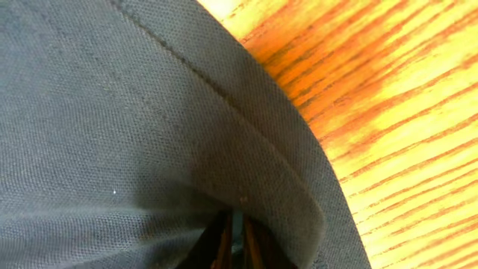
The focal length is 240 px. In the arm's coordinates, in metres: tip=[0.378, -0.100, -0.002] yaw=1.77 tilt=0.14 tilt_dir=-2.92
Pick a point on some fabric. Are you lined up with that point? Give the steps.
Fabric: at (157, 137)
Where the gripper would land: (236, 222)
Offset right in the picture ≈ -0.028 m
Offset up in the picture ≈ 0.035 m
Picture right, in the arm's axes = (cos(yaw), sin(yaw)) = (cos(1.77), sin(1.77)) = (-0.198, 0.980)
Picture up, in the arm's axes = (-sin(yaw), cos(yaw)) = (-0.980, -0.198)
Move = offset right · picture right + offset up · picture up = -0.028 · (-0.198, 0.980) + 0.035 · (-0.980, -0.198) = (-0.029, -0.034) m
Goal = tip + move = (0.378, -0.100) + (-0.029, -0.034) = (0.349, -0.134) m
Length of the move = √((-0.029)² + (-0.034)²) = 0.045 m
Lined up (within 0.02 m)? 0.045 ≥ 0.02, so no
